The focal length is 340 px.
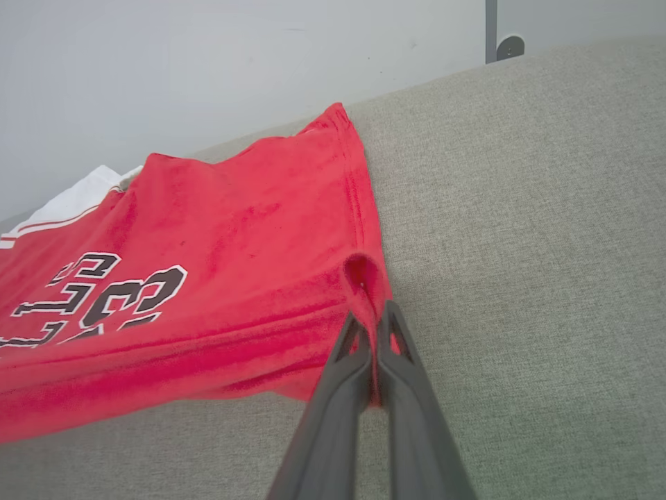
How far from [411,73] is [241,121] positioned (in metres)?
0.283

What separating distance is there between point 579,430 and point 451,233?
126mm

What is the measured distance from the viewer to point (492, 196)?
0.222 metres

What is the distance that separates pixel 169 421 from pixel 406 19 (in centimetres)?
52.8

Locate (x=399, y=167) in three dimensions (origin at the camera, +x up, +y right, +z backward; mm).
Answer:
(64, 52, -265)

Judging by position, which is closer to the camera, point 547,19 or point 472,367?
point 472,367

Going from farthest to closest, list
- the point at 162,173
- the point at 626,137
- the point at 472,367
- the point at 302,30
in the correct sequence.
the point at 302,30 → the point at 162,173 → the point at 626,137 → the point at 472,367

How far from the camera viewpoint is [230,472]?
0.176m

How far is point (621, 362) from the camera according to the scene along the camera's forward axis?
0.475 ft

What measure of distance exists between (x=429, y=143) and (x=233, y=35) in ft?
1.204

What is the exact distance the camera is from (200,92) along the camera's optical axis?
0.560 meters

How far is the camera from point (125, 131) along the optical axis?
61.2 cm

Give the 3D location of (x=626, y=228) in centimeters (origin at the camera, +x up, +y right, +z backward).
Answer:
(1.3, 17.2, -18.2)

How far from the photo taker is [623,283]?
6.49 inches

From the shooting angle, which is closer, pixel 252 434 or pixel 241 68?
pixel 252 434

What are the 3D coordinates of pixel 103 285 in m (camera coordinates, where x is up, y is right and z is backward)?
(-0.028, -0.177, -0.281)

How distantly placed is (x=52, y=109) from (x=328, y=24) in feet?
1.477

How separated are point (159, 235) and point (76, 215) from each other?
143 mm

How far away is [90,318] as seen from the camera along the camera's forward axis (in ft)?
0.852

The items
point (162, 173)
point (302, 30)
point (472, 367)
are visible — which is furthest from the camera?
point (302, 30)

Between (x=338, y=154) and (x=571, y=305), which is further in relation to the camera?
(x=338, y=154)

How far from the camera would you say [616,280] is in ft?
0.548

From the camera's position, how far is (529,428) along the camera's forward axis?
142 millimetres
